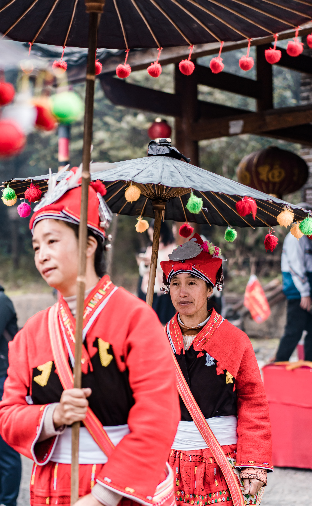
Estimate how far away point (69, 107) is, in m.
1.494
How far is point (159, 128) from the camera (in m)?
6.156
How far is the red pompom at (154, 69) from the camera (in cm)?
249.2
